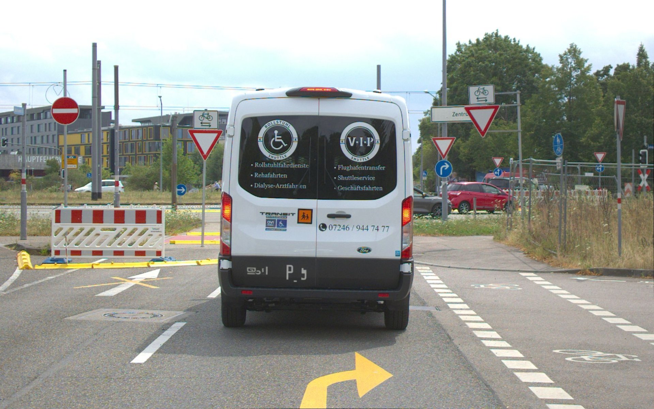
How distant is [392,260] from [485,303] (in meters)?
5.01

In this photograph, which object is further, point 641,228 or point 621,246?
point 641,228

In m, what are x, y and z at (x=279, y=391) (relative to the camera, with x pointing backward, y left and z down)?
(-8.81, 0.35, 1.44)

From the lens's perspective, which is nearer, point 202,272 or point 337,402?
point 337,402

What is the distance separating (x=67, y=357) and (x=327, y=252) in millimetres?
2600

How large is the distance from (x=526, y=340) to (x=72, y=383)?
524 centimetres

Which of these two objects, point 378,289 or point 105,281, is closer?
point 378,289

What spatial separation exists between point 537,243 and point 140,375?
17078 mm

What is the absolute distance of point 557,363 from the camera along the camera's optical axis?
35.0 ft

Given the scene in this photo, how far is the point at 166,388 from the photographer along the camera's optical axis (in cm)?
891

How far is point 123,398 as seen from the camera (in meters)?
8.37

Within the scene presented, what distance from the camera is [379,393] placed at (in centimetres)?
877

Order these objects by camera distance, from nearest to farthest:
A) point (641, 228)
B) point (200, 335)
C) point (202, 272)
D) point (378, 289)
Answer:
point (378, 289)
point (200, 335)
point (202, 272)
point (641, 228)

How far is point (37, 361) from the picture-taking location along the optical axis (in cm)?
1011

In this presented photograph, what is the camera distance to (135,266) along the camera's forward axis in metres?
21.4

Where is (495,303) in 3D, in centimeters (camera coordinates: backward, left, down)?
(-1589, -232, 139)

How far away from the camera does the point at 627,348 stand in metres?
11.7

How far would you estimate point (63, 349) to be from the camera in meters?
10.9

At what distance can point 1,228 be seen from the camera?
3365 centimetres

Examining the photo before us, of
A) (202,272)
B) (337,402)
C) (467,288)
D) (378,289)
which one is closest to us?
(337,402)

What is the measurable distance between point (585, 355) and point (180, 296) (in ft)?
21.9

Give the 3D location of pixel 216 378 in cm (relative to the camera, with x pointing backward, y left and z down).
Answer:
(-942, 87, 142)

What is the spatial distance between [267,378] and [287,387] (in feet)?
1.48
